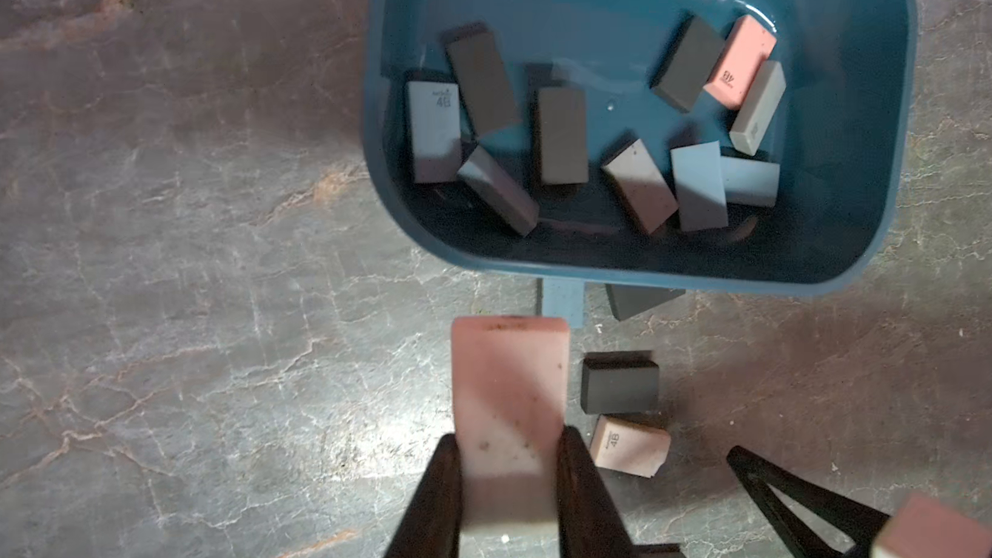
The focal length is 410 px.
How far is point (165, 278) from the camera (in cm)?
18.6
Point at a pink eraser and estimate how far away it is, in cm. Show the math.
Pixel: (749, 40)
Edges: (717, 100), (761, 24)
Size in pixels = √((761 - 717)² + (100 - 24)²) = 88 px
Actual size ≈ 4.8 cm
Depth = focal length · actual size / size in pixels = 410 · 4.8 / 88 = 22.4 cm
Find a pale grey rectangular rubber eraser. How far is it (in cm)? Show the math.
Pixel: (434, 98)
Edges: (410, 132), (460, 129)
Size in pixels = √((460 - 410)² + (132 - 129)²) = 50 px
Actual size ≈ 2.4 cm
Depth = focal length · actual size / size in pixels = 410 · 2.4 / 50 = 19.7 cm
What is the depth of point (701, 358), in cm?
25.4
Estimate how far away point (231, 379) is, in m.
0.195
